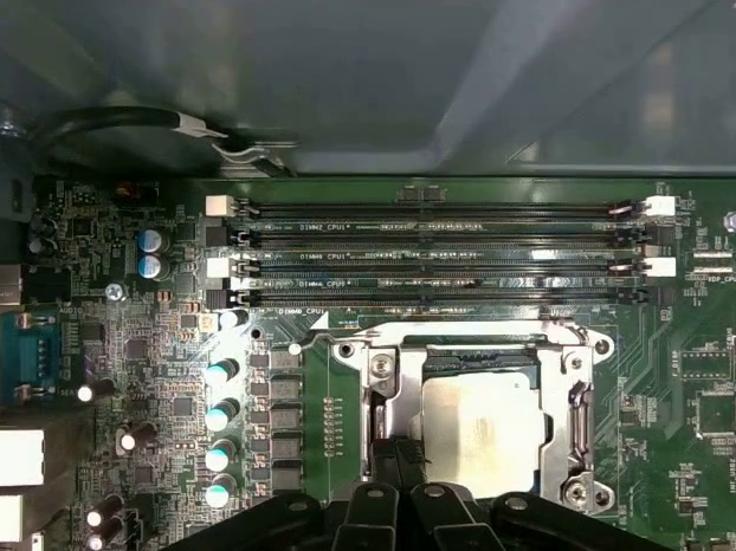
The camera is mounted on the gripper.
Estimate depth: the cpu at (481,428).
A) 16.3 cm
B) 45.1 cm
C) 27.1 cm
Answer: A
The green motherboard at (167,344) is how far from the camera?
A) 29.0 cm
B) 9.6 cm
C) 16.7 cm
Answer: C
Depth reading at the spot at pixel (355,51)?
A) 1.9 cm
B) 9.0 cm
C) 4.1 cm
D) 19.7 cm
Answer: B
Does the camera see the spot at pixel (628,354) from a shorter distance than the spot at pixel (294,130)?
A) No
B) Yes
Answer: A
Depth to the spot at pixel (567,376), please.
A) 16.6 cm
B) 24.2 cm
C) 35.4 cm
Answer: A
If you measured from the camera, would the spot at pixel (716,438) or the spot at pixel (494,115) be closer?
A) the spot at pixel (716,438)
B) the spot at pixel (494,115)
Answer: B
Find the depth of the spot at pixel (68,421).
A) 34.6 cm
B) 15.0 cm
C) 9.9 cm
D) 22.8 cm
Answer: B
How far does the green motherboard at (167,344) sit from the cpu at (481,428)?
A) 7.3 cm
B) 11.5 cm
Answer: B
